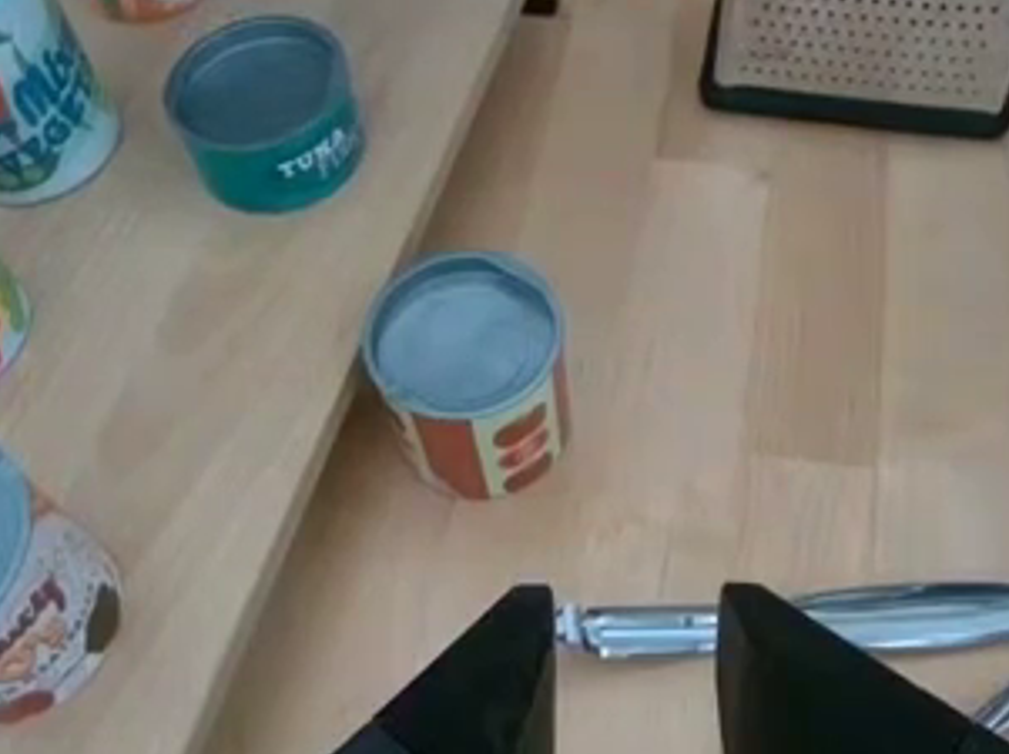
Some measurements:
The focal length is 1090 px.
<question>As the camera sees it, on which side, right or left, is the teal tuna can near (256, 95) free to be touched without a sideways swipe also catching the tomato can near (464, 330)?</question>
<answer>left</answer>
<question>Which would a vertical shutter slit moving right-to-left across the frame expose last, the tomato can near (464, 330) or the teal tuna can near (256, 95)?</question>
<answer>the teal tuna can</answer>
